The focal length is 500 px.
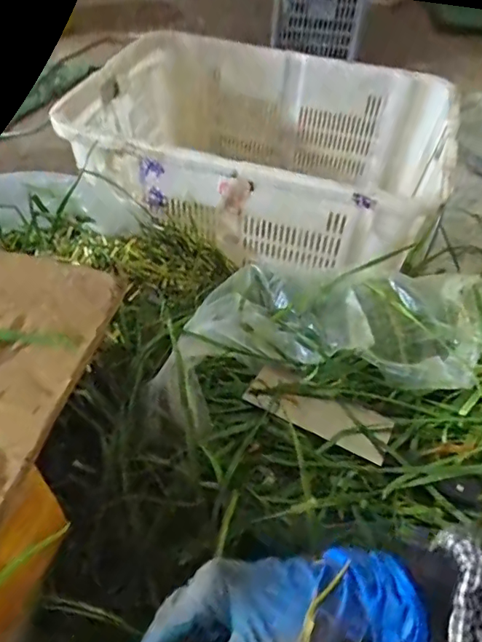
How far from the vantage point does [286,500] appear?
48.9cm

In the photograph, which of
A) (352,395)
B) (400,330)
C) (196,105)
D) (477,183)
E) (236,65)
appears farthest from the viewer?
(477,183)

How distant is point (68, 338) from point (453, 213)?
1.185 m

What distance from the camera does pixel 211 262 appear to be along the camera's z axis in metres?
0.899

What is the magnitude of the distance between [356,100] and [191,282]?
0.518m

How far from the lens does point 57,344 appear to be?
17.05 inches

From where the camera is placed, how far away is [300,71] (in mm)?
979

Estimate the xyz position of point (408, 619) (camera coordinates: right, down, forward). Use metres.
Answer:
(0.092, 0.165, 0.275)

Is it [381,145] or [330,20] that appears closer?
[381,145]

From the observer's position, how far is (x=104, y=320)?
457mm

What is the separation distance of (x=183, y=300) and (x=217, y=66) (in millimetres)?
565

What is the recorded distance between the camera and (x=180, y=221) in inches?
34.98

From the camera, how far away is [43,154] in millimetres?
1363

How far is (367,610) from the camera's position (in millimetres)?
278

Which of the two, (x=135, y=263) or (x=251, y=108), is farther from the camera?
(x=251, y=108)

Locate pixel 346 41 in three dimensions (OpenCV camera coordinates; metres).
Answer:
(0.323, -0.857, 1.525)

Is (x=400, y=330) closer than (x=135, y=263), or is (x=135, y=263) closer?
(x=400, y=330)

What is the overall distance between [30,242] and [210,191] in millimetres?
300

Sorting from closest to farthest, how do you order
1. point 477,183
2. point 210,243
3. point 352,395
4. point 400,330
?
1. point 352,395
2. point 400,330
3. point 210,243
4. point 477,183

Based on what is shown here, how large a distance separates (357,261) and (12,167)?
41.81 inches

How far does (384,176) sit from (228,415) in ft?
2.619

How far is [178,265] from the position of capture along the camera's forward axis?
0.847m

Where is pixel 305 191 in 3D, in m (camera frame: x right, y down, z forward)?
(0.097, -0.195, 0.751)
